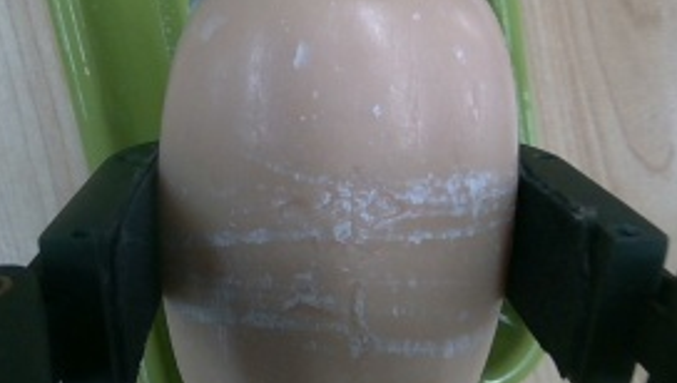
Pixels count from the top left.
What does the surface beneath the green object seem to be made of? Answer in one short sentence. It seems to be made of wood or a wood-effect material.
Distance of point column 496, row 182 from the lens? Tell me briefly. 83mm or so.
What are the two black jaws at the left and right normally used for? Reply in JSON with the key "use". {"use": "gripping and holding objects"}
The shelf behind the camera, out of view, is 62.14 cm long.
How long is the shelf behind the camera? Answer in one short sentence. The shelf is 62.14 cm long.
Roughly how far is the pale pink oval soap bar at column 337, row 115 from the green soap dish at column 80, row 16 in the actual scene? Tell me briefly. That's roughly 64mm.
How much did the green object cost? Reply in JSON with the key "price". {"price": "can't tell from the photo"}
